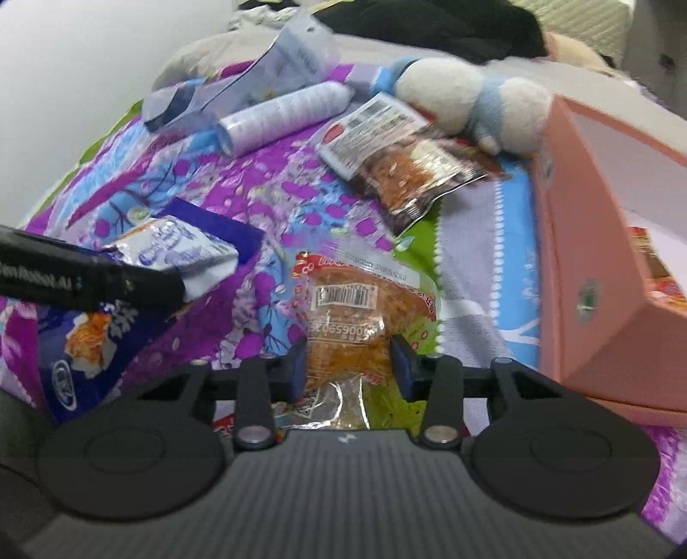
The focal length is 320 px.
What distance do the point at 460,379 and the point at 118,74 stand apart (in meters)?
1.454

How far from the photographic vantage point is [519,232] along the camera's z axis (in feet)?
0.931

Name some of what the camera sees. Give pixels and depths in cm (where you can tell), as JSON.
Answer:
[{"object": "open pink box", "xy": [601, 258], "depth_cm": 14.2}, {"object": "clear orange snack pack", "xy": [352, 317]}]

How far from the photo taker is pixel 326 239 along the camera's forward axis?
0.283 meters

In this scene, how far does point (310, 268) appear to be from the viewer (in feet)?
0.510

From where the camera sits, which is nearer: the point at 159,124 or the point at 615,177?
the point at 615,177

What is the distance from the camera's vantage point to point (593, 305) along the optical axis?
5.56 inches

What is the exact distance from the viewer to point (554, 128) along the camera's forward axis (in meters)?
0.269

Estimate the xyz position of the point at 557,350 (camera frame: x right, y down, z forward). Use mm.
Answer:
(136, 55, 170)

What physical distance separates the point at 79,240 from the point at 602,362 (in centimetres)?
42.4

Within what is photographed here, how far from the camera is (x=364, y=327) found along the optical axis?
137 millimetres

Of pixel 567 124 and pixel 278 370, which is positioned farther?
pixel 567 124

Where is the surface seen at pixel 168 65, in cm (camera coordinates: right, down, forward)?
(-50.3, -55.8, 65.5)

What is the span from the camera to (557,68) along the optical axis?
61.8 centimetres

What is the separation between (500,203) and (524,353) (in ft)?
0.564

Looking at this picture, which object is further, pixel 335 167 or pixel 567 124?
pixel 335 167

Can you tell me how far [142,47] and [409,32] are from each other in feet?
3.702

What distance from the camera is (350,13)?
0.602 meters
